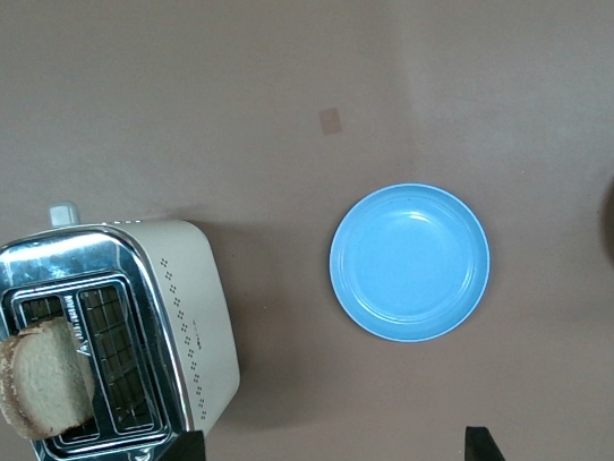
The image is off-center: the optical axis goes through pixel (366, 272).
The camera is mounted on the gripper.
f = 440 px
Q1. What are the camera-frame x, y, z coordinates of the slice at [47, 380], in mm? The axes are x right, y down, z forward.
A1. [-280, 95, 381]

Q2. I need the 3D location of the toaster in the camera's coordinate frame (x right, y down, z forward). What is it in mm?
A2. [-206, 11, 387]

